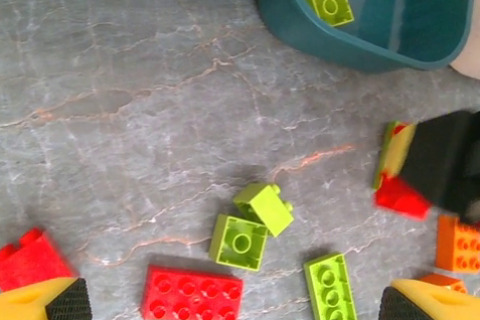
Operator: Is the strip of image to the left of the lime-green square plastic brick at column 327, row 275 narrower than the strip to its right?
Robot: no
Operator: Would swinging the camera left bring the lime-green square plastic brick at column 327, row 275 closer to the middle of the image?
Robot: no
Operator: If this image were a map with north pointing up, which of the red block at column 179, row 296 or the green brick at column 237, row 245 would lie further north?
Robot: the green brick
